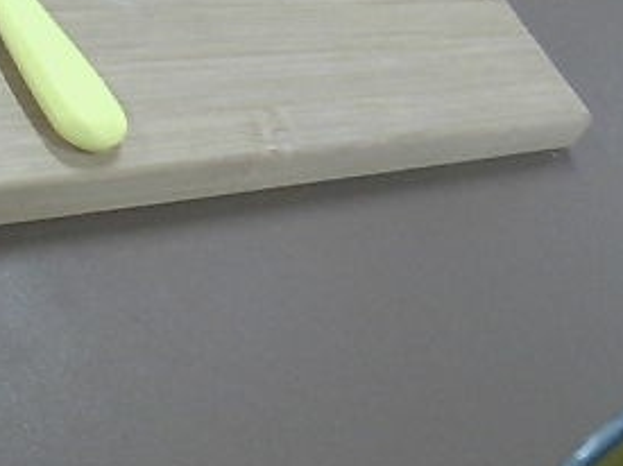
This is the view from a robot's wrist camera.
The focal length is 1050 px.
Input: In this picture, how far from the camera is pixel (x=393, y=46)?
Output: Somewhere near 0.384 meters.
Input: Has pixel (x=474, y=32) got more than 1 meter of space between it and the camera? (Y/N)
Output: N.
Input: Work out how far pixel (x=474, y=315) is from the camera's viewpoint.
Output: Close to 0.337 meters.
Input: Find the depth of pixel (x=96, y=175).
Output: Looks like 0.288 meters.
Input: how far apart pixel (x=393, y=439) and pixel (x=393, y=46)
Output: About 0.154 meters, straight-line.
Input: How much distance separates the camera from pixel (x=442, y=383)?
Output: The camera is 0.313 meters from pixel (x=442, y=383).
Input: Find the distance between pixel (x=32, y=75) and pixel (x=474, y=32).
Output: It comes to 0.185 meters.
Input: Next, the distance between pixel (x=96, y=175) and pixel (x=474, y=315).
Output: Roughly 0.128 meters in a straight line.
